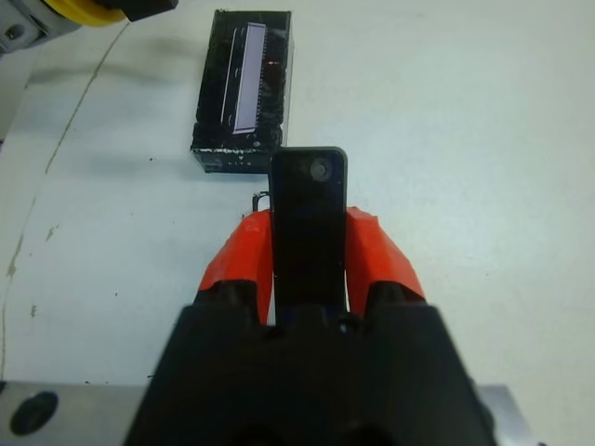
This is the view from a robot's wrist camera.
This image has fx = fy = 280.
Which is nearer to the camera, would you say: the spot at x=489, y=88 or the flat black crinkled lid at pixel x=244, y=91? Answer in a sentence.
Checking the spot at x=489, y=88 against the flat black crinkled lid at pixel x=244, y=91, the one with less depth is the flat black crinkled lid at pixel x=244, y=91.

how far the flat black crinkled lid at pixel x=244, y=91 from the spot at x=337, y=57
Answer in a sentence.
The spot at x=337, y=57 lies at a distance from the flat black crinkled lid at pixel x=244, y=91 of about 8.8 centimetres.

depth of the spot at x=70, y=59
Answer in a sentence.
The range from the camera to the spot at x=70, y=59 is 21.2 centimetres.

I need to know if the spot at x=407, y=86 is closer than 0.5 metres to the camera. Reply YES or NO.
YES.

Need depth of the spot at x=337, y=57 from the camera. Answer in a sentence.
The spot at x=337, y=57 lies at roughly 21.4 centimetres from the camera.

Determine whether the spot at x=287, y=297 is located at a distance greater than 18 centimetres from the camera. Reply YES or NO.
NO.

